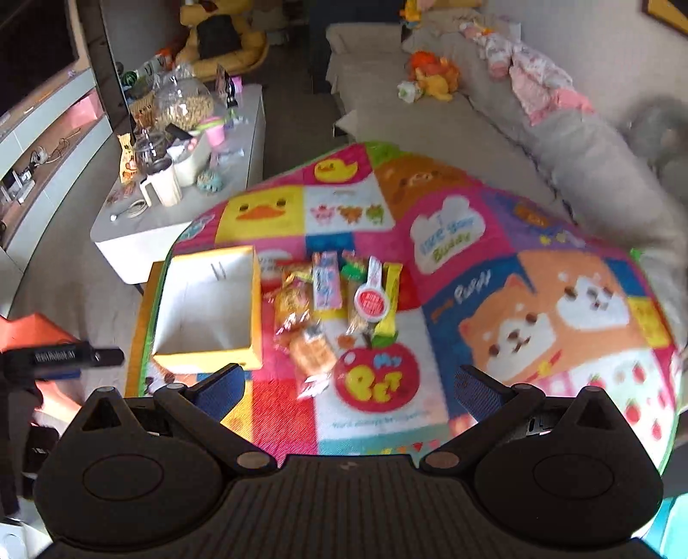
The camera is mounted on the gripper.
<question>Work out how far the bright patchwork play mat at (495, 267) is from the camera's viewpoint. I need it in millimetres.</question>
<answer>422 mm</answer>
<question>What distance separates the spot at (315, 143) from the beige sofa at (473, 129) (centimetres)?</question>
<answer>97.5 cm</answer>
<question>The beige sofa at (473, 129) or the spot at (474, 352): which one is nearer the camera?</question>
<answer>the spot at (474, 352)</answer>
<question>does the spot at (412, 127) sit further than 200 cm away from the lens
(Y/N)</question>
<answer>N</answer>
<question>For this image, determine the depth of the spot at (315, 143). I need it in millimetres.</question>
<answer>1734 mm</answer>
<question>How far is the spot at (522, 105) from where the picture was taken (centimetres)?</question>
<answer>92.0 cm</answer>
